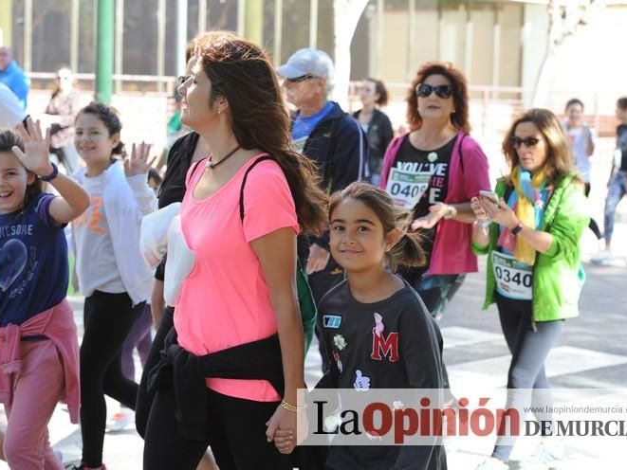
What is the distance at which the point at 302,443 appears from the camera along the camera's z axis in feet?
12.0

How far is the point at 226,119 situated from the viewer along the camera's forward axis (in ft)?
12.0

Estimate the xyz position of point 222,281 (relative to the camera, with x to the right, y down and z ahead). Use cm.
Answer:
(-28, 14, 353)

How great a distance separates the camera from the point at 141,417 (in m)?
3.99

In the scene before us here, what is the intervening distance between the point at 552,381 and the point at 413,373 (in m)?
4.35

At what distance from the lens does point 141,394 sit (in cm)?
397

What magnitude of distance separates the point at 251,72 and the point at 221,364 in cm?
92

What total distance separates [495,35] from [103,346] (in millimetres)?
40035

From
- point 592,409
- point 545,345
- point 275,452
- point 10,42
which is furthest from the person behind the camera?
point 10,42

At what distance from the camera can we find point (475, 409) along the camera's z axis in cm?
690

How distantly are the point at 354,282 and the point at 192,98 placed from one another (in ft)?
2.88

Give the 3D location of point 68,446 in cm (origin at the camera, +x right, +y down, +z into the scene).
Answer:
(-132, 114, 619)

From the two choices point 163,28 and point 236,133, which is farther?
point 163,28

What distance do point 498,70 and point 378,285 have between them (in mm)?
41137

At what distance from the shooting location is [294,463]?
12.0 feet

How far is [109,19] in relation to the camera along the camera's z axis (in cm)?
1213

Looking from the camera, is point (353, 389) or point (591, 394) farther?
point (591, 394)

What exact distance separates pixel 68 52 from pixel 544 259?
1126 inches

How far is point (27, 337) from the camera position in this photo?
4818 millimetres

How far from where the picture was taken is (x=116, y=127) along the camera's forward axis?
19.3 ft

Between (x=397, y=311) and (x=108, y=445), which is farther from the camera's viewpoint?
(x=108, y=445)

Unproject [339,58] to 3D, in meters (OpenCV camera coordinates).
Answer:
(0.54, -3.73, 24.25)

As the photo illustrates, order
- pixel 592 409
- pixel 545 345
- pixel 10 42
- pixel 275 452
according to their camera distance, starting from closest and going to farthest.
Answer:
pixel 275 452 → pixel 545 345 → pixel 592 409 → pixel 10 42
